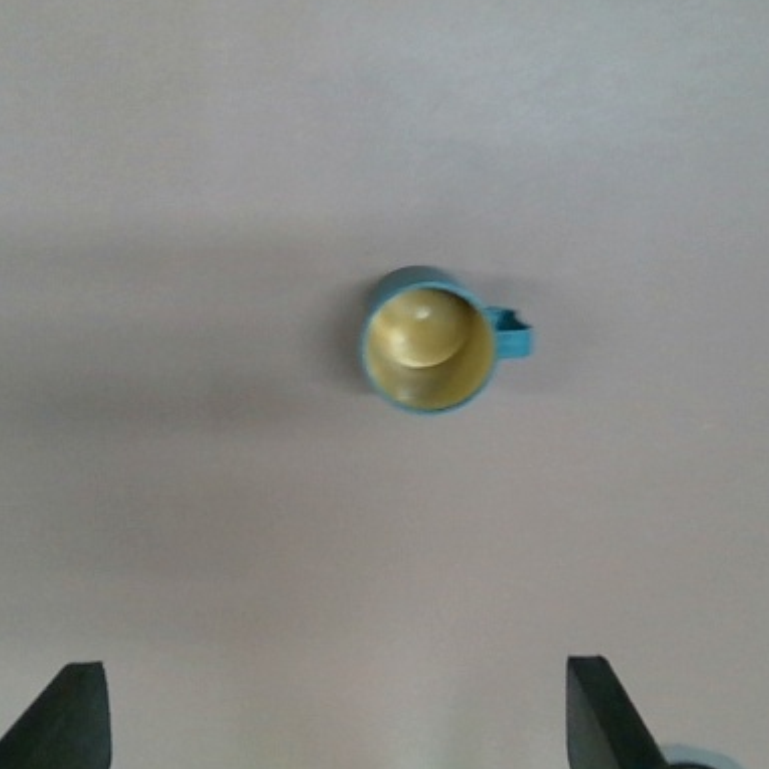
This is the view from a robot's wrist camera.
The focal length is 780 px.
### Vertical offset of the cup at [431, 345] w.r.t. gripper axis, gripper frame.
4.6 cm up

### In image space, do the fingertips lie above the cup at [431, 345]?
no

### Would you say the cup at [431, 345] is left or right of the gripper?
right

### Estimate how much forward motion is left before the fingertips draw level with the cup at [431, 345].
approx. 39.4 cm

